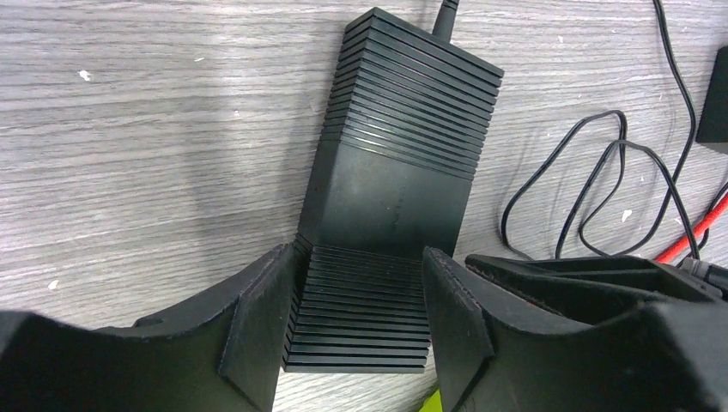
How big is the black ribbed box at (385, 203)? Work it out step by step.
Actual size ≈ 13.8 cm
Endpoints: (344, 371), (428, 34)
Apparent size = √((428 − 344)² + (371 − 34)²) = 347 px
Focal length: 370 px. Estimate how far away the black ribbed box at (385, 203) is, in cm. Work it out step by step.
Distance = focal length × actual size / apparent size = 370 × 13.8 / 347 = 14.7 cm
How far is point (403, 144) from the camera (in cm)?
14.6
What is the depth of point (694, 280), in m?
0.135
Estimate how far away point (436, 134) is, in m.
0.151
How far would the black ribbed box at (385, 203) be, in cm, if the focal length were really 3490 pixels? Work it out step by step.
Distance = focal length × actual size / apparent size = 3490 × 13.8 / 347 = 138.8 cm
